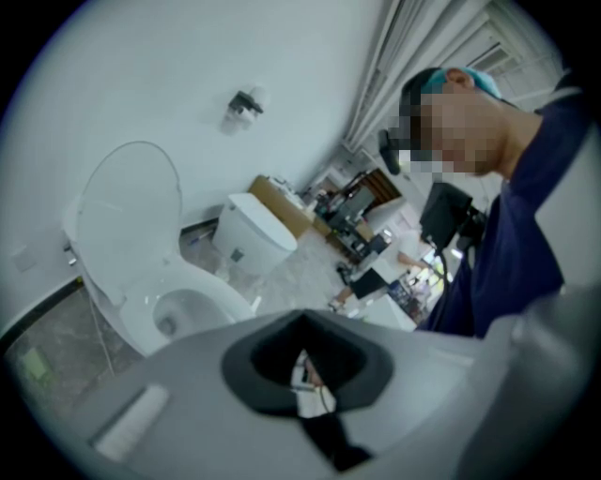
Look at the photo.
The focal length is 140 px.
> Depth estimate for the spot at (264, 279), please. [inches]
Approx. 51.3 in
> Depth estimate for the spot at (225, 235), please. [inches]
Approx. 41.6 in
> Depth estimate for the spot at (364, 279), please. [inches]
Approx. 59.2 in
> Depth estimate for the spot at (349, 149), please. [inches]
Approx. 140.5 in
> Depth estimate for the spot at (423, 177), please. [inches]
Approx. 90.0 in
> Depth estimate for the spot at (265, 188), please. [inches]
Approx. 56.7 in
